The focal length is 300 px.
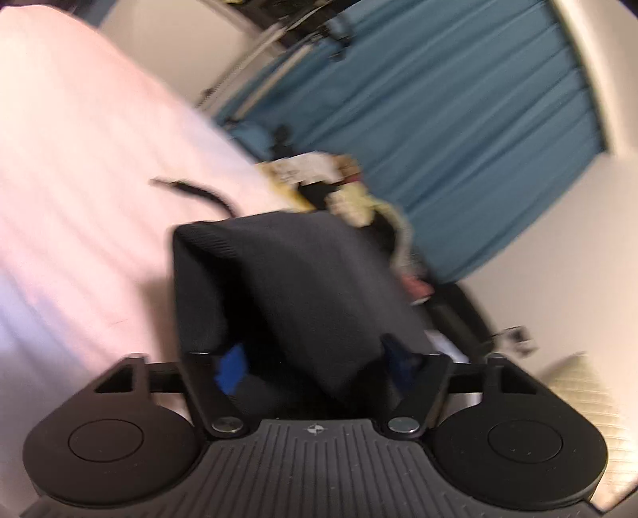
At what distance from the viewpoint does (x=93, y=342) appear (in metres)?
0.10

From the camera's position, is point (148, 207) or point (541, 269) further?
point (541, 269)

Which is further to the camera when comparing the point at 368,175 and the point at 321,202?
the point at 368,175

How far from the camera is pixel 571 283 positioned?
3.928 ft

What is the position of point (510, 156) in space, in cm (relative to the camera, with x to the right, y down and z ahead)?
(112.1, -62.4, 136.5)

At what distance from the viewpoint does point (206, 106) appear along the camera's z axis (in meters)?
1.03

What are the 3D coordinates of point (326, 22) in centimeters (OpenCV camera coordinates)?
(4.9, -87.0, 81.5)

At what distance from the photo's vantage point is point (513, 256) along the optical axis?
5.324 ft

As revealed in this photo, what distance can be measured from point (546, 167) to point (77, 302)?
2.11 metres

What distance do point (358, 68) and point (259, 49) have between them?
521mm

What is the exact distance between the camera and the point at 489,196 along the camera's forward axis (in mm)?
1511

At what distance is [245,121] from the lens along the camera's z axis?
3.815 feet

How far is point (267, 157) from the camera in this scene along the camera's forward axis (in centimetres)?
109.6

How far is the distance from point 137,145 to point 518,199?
195.1cm

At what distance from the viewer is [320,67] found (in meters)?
1.12

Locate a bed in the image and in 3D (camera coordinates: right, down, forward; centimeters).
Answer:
[79, 167], at (-13.6, -5.8, 12.9)

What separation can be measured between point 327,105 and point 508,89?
3.310 ft

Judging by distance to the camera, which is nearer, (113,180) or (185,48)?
(113,180)
